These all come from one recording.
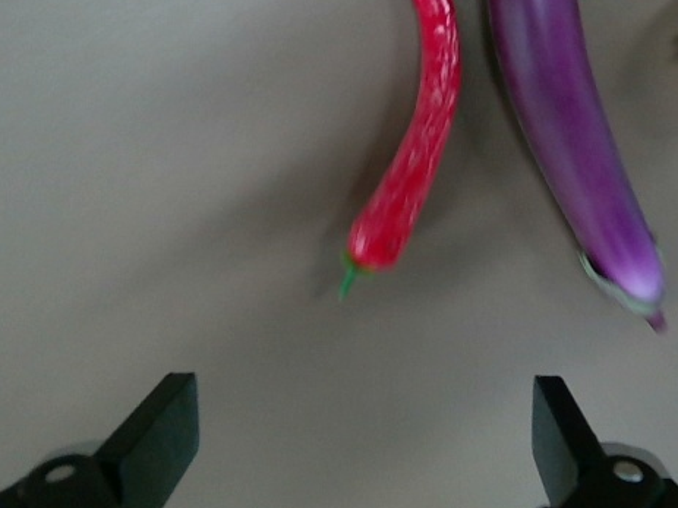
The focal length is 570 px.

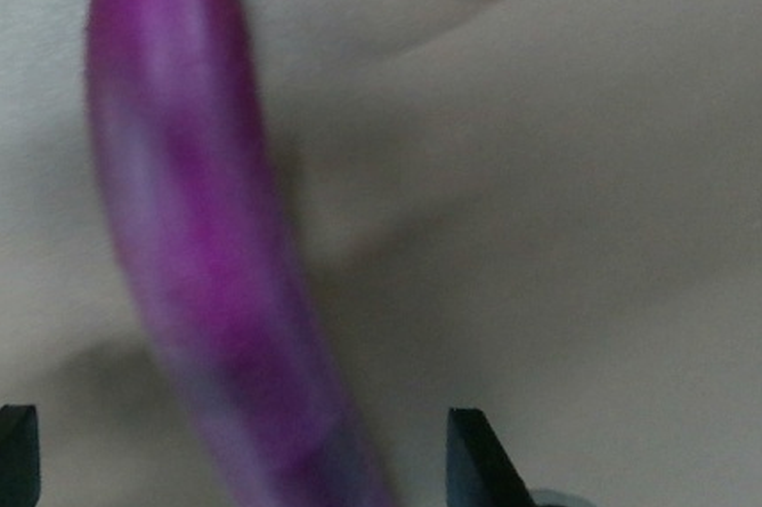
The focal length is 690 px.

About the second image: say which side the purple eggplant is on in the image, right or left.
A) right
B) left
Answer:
B) left
